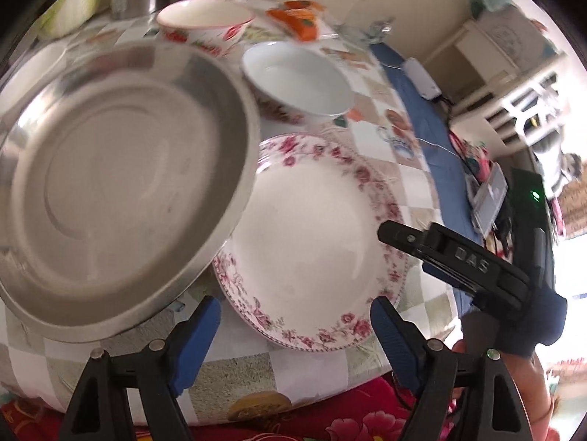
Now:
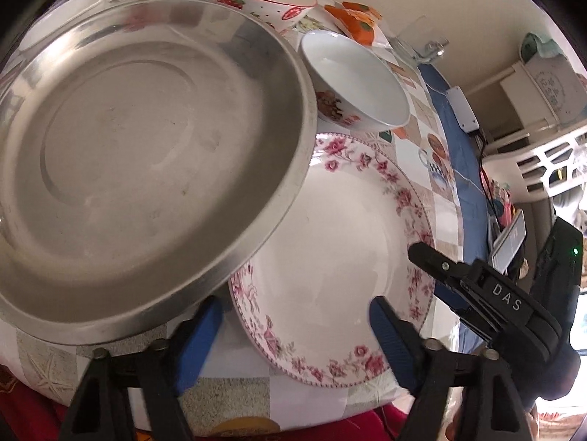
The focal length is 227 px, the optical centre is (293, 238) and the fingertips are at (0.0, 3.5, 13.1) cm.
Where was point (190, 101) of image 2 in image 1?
[159, 135]
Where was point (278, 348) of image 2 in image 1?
[268, 322]
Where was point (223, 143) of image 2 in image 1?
[192, 165]
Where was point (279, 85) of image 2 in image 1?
[227, 107]
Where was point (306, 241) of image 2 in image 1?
[278, 229]
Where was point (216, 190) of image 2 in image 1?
[193, 203]
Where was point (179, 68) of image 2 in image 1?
[144, 108]
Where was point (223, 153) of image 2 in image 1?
[194, 173]
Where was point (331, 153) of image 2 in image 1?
[286, 151]
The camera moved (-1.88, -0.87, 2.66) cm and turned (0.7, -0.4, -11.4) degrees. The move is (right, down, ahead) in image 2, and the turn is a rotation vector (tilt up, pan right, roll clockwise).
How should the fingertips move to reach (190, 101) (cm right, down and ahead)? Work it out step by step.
In image 1: (159, 135)
Lens distortion: too large to triangulate
Estimated depth ≈ 11.2 cm
Right of the camera ≈ -6.5 cm
Down from the camera ≈ -8.6 cm
From the fingertips = (right, down, depth) − fingertips = (-6.5, -8.6, 11.2) − (0.0, 3.5, 13.1) = (-6.5, -12.1, -1.9) cm
Would closing now pinch that exact spot? no
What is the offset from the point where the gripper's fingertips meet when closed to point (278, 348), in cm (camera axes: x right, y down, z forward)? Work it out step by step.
In image 1: (268, 322)
Lens distortion: too large to triangulate
Estimated depth ≈ 12.1 cm
Right of the camera ≈ -0.9 cm
Down from the camera ≈ 6.4 cm
From the fingertips = (right, down, depth) − fingertips = (-0.9, 6.4, 12.1) − (0.0, 3.5, 13.1) = (-0.9, 2.9, -1.0) cm
Would closing now pinch that exact spot? no
